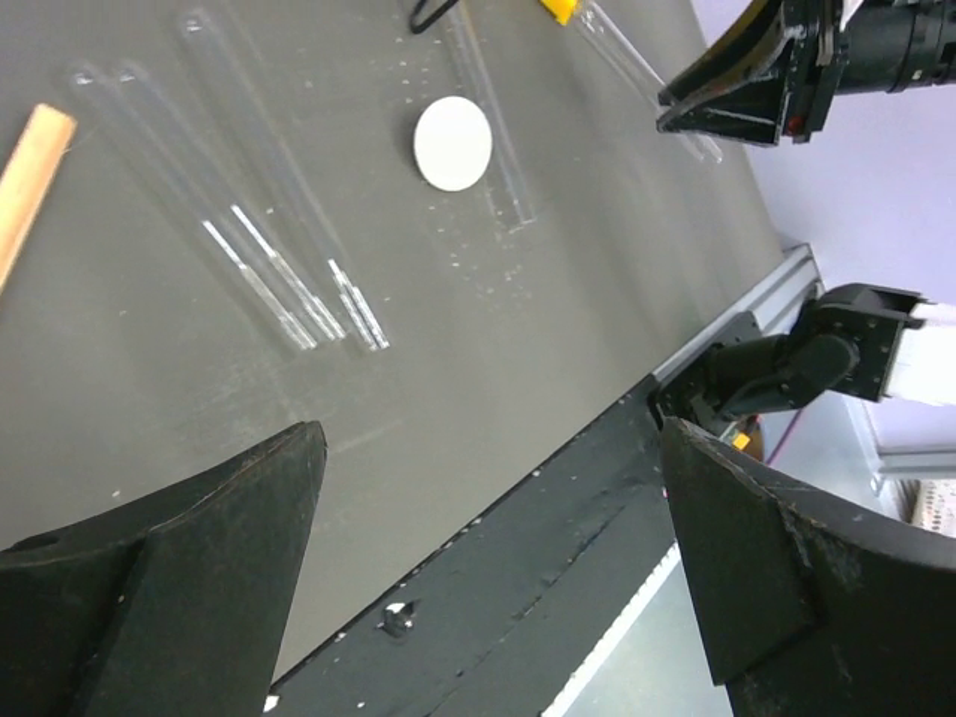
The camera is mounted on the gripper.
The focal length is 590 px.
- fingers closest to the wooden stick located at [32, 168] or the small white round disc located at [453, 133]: the wooden stick
